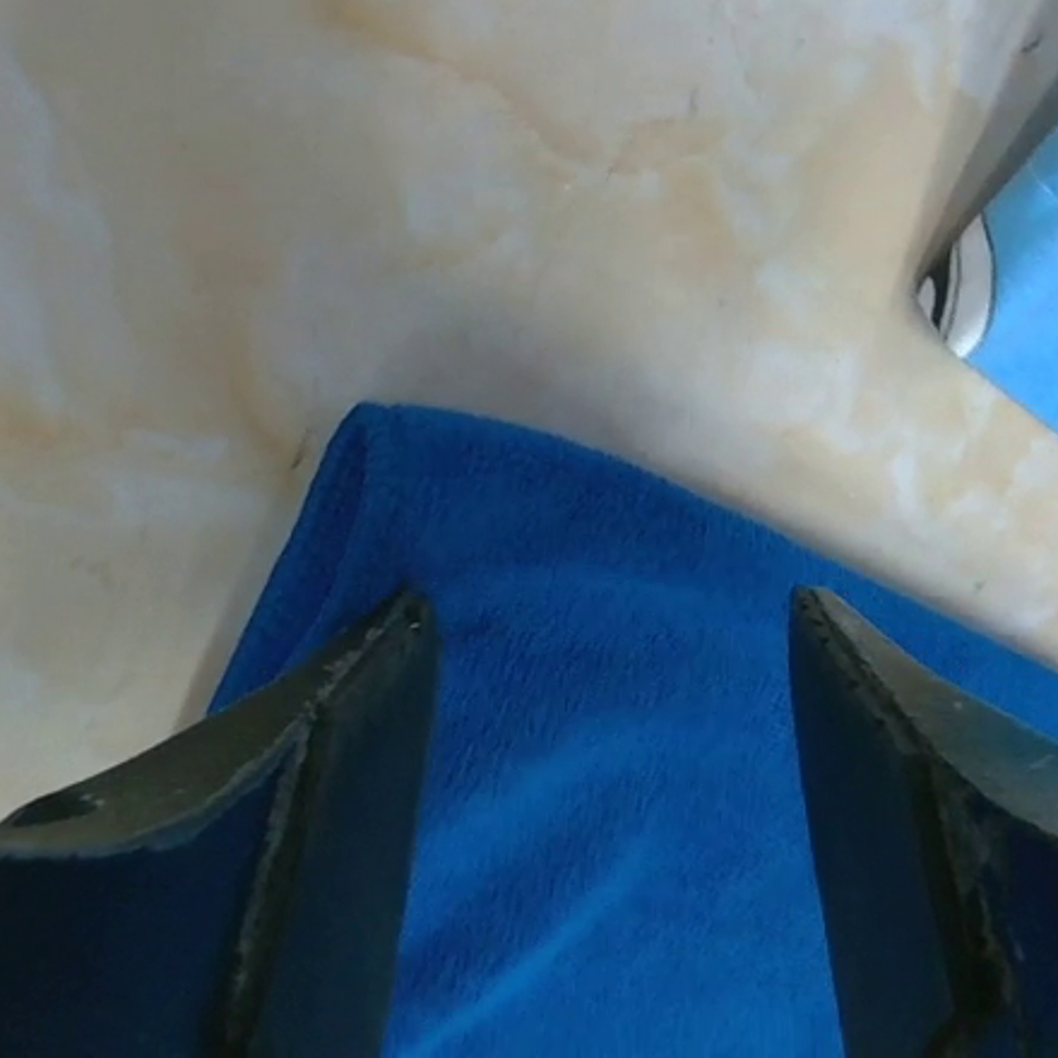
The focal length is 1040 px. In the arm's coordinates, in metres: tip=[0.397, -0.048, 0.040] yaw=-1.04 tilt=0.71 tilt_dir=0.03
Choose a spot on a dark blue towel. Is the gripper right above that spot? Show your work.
Dark blue towel: pixel (611, 931)
Going straight down, the gripper lands at: (566, 574)
Error right in the image ~ 0.010 m
Error up in the image ~ -0.073 m
Image right, in the arm's axes = (cos(yaw), sin(yaw)) = (cos(-1.04), sin(-1.04)) = (0.506, -0.862)
Image up, in the arm's axes = (-sin(yaw), cos(yaw)) = (0.862, 0.506)
Move = error right * image right + error up * image up = 0.010 * (0.506, -0.862) + (-0.073) * (0.862, 0.506) = (-0.058, -0.046) m
New position = tip + move = (0.397, -0.048) + (-0.058, -0.046) = (0.339, -0.094) m
Length of the move = sqrt((-0.058)**2 + (-0.046)**2) = 0.074 m
Lined up (within 0.02 m)? 0.074 >= 0.02, so no
